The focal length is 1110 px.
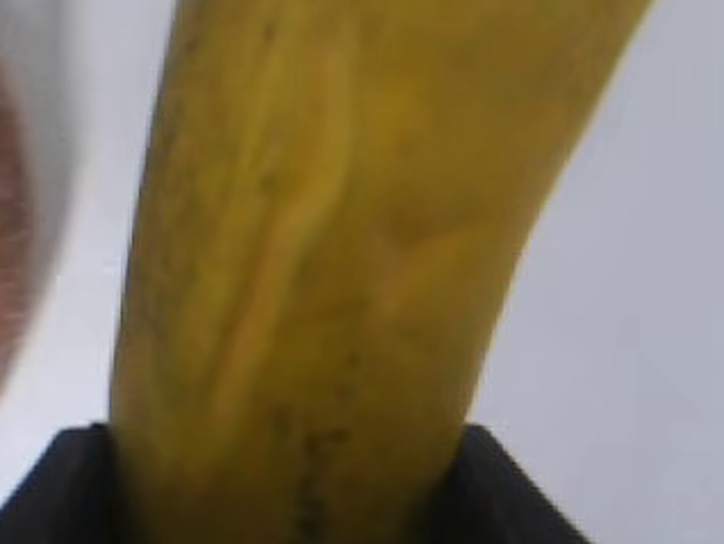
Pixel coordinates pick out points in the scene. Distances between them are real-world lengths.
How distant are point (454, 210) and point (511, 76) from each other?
11mm

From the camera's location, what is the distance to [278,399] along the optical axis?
91 mm

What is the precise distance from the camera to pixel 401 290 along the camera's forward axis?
0.089 metres

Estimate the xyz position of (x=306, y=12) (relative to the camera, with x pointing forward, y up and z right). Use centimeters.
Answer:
(7.8, 1.8, -0.4)

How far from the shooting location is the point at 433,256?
89 mm

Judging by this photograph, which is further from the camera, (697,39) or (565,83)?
(697,39)

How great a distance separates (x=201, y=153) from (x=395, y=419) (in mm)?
29

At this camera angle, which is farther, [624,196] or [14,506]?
[624,196]

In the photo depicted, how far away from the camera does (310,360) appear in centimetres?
9.0

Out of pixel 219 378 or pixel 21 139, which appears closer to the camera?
pixel 219 378

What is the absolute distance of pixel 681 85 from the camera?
29.7cm

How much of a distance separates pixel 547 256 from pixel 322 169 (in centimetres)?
22.2

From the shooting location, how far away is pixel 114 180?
0.281m

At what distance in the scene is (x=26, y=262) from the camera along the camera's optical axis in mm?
246

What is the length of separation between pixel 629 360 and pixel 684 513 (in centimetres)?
4.5

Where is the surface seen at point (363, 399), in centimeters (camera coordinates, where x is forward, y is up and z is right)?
(9.3, -1.1, 0.0)

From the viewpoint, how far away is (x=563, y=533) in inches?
3.74

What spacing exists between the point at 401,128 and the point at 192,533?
41mm

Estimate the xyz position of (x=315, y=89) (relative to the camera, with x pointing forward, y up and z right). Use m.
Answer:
(0.080, 0.013, -0.003)

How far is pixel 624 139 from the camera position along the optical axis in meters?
0.296
